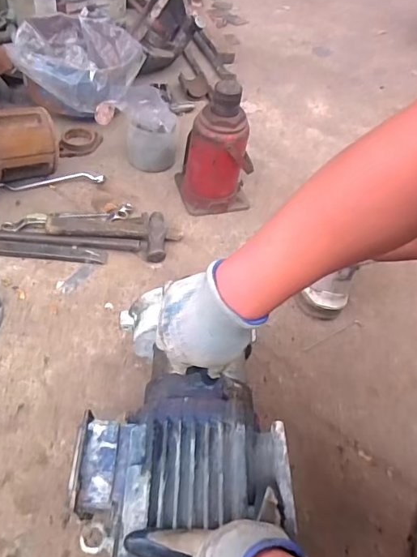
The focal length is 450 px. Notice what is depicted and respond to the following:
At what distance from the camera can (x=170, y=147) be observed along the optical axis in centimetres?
105.1

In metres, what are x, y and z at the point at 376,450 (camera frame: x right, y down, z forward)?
(0.255, 0.259, 0.752)

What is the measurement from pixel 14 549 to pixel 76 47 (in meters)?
1.247

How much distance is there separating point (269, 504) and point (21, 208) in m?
0.770

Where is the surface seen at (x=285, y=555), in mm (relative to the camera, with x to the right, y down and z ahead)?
(57, 207, 375)

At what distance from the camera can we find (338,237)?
0.374m

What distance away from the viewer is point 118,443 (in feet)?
1.875

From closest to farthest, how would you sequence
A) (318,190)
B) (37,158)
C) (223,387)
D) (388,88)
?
(318,190) < (223,387) < (37,158) < (388,88)

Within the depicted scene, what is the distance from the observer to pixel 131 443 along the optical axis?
0.565m

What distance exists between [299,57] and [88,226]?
46.88 inches

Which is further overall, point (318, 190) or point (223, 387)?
point (223, 387)

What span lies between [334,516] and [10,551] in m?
0.438

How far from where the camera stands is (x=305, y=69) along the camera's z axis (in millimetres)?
1575

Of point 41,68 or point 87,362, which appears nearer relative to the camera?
point 87,362

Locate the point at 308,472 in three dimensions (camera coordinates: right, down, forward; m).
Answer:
(0.146, 0.281, 0.718)

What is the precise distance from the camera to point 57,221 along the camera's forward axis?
88.0cm

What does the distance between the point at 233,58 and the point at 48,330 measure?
1145mm

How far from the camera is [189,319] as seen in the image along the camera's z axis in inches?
18.39

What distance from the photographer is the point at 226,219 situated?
3.348 feet

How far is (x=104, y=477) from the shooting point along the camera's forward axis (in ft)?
1.800

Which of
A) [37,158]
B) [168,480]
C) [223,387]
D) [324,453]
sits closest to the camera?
[168,480]

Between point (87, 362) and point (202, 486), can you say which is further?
point (87, 362)

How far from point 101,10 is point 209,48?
0.454 metres
